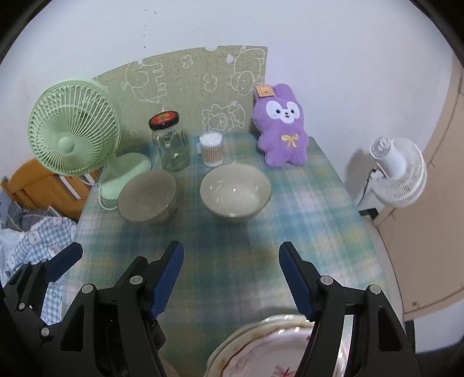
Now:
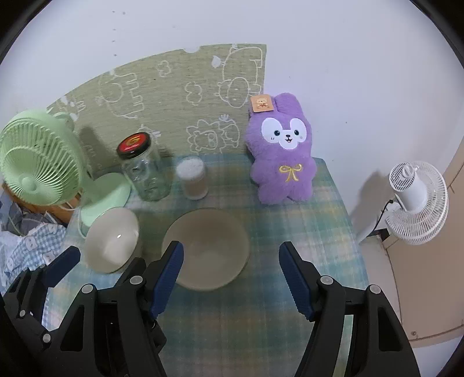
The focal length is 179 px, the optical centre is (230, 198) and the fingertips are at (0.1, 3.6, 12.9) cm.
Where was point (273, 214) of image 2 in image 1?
[279, 173]
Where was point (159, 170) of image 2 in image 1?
[184, 142]
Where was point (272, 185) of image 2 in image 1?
[277, 150]
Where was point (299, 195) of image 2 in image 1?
[297, 158]
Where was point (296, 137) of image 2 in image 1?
[292, 115]
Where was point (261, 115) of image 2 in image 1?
[265, 99]
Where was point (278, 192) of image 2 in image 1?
[282, 156]
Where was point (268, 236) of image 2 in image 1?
[278, 188]
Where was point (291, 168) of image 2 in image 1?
[290, 137]
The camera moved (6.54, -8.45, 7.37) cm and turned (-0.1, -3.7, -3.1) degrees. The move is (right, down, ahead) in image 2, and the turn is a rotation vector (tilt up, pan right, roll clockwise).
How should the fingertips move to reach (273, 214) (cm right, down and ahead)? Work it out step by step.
In image 1: (279, 173)
Lens distortion: small
Corrected for the turn = (279, 173) rotated by (0.1, 3.7, 3.1) degrees = (293, 175)
Parallax in y = 175 - 214 = -39 px
Pixels from centre = 175 - 198 = -23 px
Depth = (focal length · move down - pixels from centre · move ahead) / parallax = (179 · (-8.45) - (-23) · 7.37) / (-39) = (-1512.55 - (-169.51)) / (-39) = -1343.04 / (-39) = 34.4 cm
Right of the camera = (x - centre x) · depth / focal length = (273 - 230) · 34.4 / 179 = 8.3 cm
Down from the camera = (y - centre y) · depth / focal length = (214 - 198) · 34.4 / 179 = 3.1 cm
From the fingertips = (right, down, depth) - fingertips = (8.3, 3.1, 34.4) - (0.1, 3.6, 12.9) = (8.2, -0.5, 21.5) cm
Between the fingers? no
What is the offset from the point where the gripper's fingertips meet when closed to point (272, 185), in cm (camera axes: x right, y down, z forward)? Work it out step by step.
In image 1: (277, 150)
Lens distortion: too large to triangulate
Depth by eye ≈ 32.3 cm
Right of the camera ≈ 7.7 cm
Down from the camera ≈ -2.5 cm
From the fingertips = (right, down, depth) - fingertips = (7.7, -2.5, 32.3) - (0.1, 3.6, 12.9) = (7.6, -6.1, 19.4) cm
Between the fingers? no
